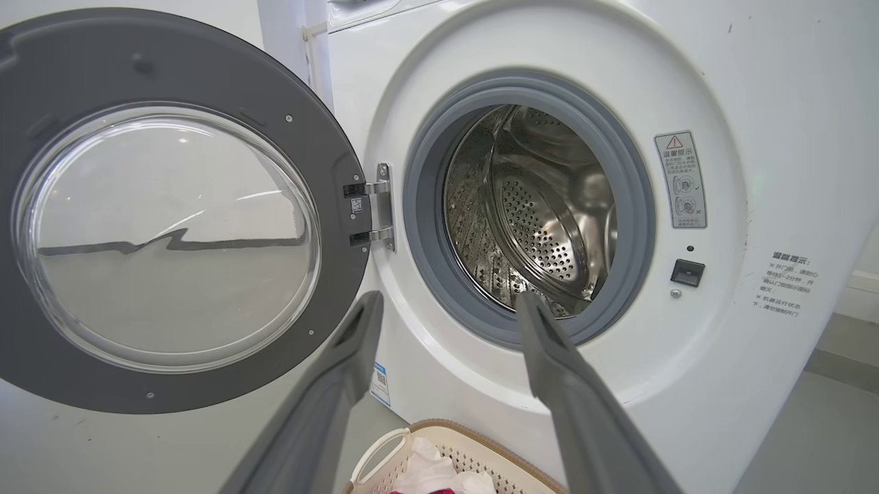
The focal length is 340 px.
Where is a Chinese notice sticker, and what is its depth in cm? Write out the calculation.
Location: (676, 146)
Opposite edges: (672, 133), (693, 228)
Span in the image = √((693 − 672)² + (228 − 133)²) = 97 px
Physical span ≈ 8.6 cm
Depth = focal length × physical span ÷ span in the image = 340 × 8.6 ÷ 97 = 30.1 cm
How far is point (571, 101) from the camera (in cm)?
32.9
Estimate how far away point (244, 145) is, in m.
0.391
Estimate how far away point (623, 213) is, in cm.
33.0
